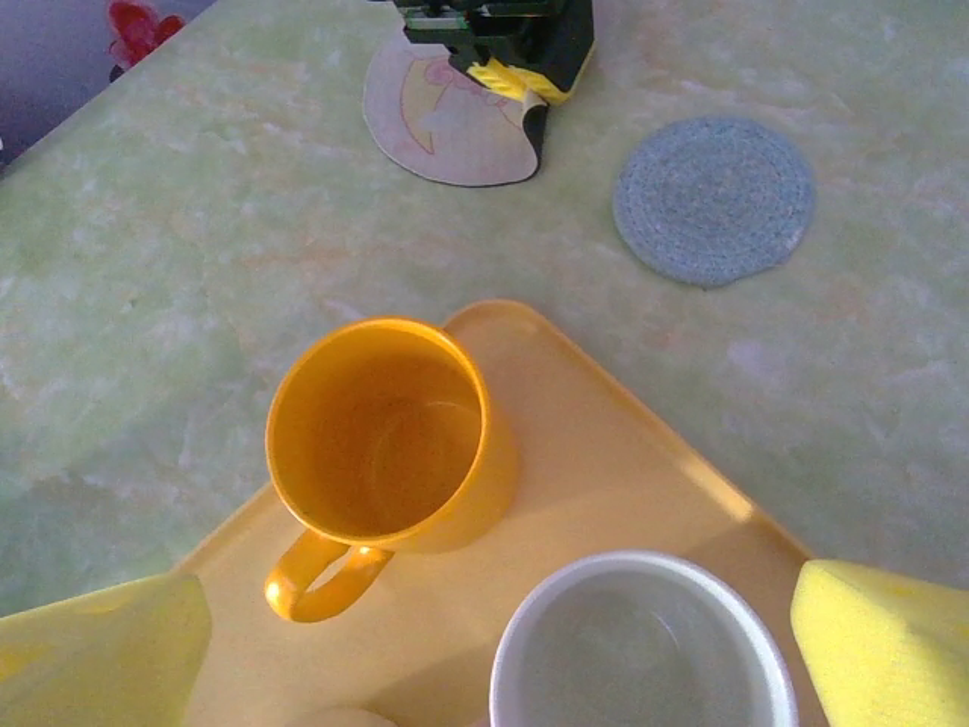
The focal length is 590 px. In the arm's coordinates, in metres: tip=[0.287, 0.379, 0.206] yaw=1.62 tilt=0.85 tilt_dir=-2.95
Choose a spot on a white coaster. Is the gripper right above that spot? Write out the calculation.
White coaster: pixel (447, 105)
Where the gripper would land: (549, 606)
Gap right in the image ≈ -0.056 m
Gap up in the image ≈ 0.303 m
Image right, in the arm's axes = (cos(yaw), sin(yaw)) = (cos(1.62), sin(1.62)) = (-0.049, 0.999)
Image up, in the arm's axes = (-sin(yaw), cos(yaw)) = (-0.999, -0.049)
Move = gap right · image right + gap up · image up = -0.056 · (-0.049, 0.999) + 0.303 · (-0.999, -0.049) = (-0.300, -0.071) m
Target = tip + move = (0.287, 0.379) + (-0.300, -0.071) = (-0.013, 0.308) m
Distance to move = √((-0.300)² + (-0.071)²) = 0.308 m
Lined up (within 0.02 m)? 0.308 ≥ 0.02, so no
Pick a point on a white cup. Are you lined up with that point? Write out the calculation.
White cup: pixel (644, 653)
Where the gripper would land: (549, 606)
Gap right in the image ≈ 0.031 m
Gap up in the image ≈ -0.019 m
Image right, in the arm's axes = (cos(yaw), sin(yaw)) = (cos(1.62), sin(1.62)) = (-0.049, 0.999)
Image up, in the arm's axes = (-sin(yaw), cos(yaw)) = (-0.999, -0.049)
Move = gap right · image right + gap up · image up = 0.031 · (-0.049, 0.999) + (-0.019) · (-0.999, -0.049) = (0.017, 0.032) m
Target = tip + move = (0.287, 0.379) + (0.017, 0.032) = (0.304, 0.411) m
Distance to move = √(0.017² + 0.032²) = 0.036 m
Lined up (within 0.02 m)? 0.036 ≥ 0.02, so no
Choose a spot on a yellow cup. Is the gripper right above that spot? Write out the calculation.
Yellow cup: pixel (380, 438)
Where the gripper would land: (549, 606)
Gap right in the image ≈ -0.087 m
Gap up in the image ≈ 0.080 m
Image right, in the arm's axes = (cos(yaw), sin(yaw)) = (cos(1.62), sin(1.62)) = (-0.049, 0.999)
Image up, in the arm's axes = (-sin(yaw), cos(yaw)) = (-0.999, -0.049)
Move = gap right · image right + gap up · image up = -0.087 · (-0.049, 0.999) + 0.080 · (-0.999, -0.049) = (-0.076, -0.091) m
Target = tip + move = (0.287, 0.379) + (-0.076, -0.091) = (0.211, 0.288) m
Distance to move = √((-0.076)² + (-0.091)²) = 0.119 m
Lined up (within 0.02 m)? 0.119 ≥ 0.02, so no
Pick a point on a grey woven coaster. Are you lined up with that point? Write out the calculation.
Grey woven coaster: pixel (715, 200)
Where the gripper would land: (549, 606)
Gap right in the image ≈ 0.094 m
Gap up in the image ≈ 0.204 m
Image right, in the arm's axes = (cos(yaw), sin(yaw)) = (cos(1.62), sin(1.62)) = (-0.049, 0.999)
Image up, in the arm's axes = (-sin(yaw), cos(yaw)) = (-0.999, -0.049)
Move = gap right · image right + gap up · image up = 0.094 · (-0.049, 0.999) + 0.204 · (-0.999, -0.049) = (-0.208, 0.084) m
Target = tip + move = (0.287, 0.379) + (-0.208, 0.084) = (0.079, 0.463) m
Distance to move = √((-0.208)² + 0.084²) = 0.224 m
Lined up (within 0.02 m)? 0.224 ≥ 0.02, so no
